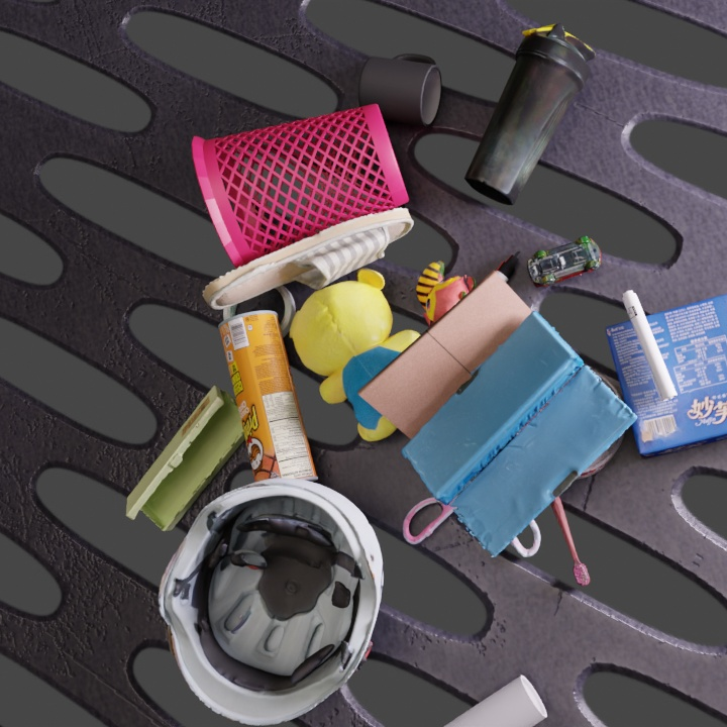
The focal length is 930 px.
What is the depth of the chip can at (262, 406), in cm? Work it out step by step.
Edge pixels: (245, 313), (286, 478)
Actual size across the view: about 21.0 cm
Size in the image = sqrt((286 - 245)^2 + (478 - 313)^2) = 170 px
Distance = focal length * actual size / size in the image = 930 * 21.0 / 170 = 114.9 cm
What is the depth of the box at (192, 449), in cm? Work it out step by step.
Edge pixels: (228, 394), (130, 519)
Actual size across the view: about 20.2 cm
Size in the image = sqrt((228 - 130)^2 + (519 - 394)^2) = 159 px
Distance = focal length * actual size / size in the image = 930 * 20.2 / 159 = 118.2 cm
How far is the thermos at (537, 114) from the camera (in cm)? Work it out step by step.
Edge pixels: (564, 27), (493, 200)
Actual size across the view: about 23.3 cm
Size in the image = sqrt((564 - 493)^2 + (200 - 27)^2) = 187 px
Distance = focal length * actual size / size in the image = 930 * 23.3 / 187 = 115.9 cm
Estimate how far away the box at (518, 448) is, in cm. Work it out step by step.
Edge pixels: (434, 498), (579, 356)
Actual size across the view: about 22.7 cm
Size in the image = sqrt((579 - 434)^2 + (498 - 356)^2) = 203 px
Distance = focal length * actual size / size in the image = 930 * 22.7 / 203 = 104.0 cm
